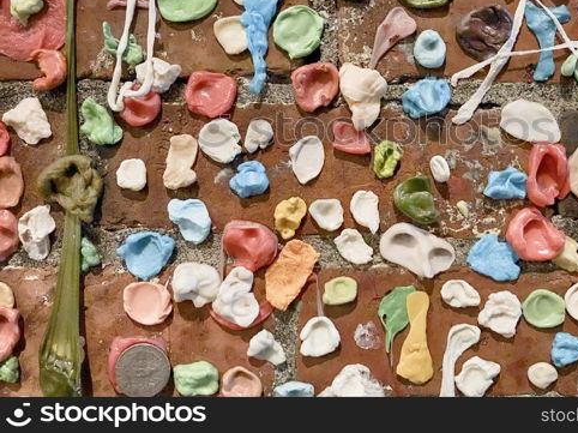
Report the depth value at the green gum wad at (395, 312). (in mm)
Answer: roughly 492 mm
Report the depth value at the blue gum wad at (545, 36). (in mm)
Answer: roughly 493 mm
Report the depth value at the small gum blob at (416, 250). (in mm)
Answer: roughly 492 mm
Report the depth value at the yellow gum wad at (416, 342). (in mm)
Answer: roughly 491 mm
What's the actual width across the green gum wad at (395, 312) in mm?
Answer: roughly 13 mm
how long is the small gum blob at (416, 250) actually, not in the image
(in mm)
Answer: roughly 33 mm
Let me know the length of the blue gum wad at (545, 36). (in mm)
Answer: roughly 29 mm
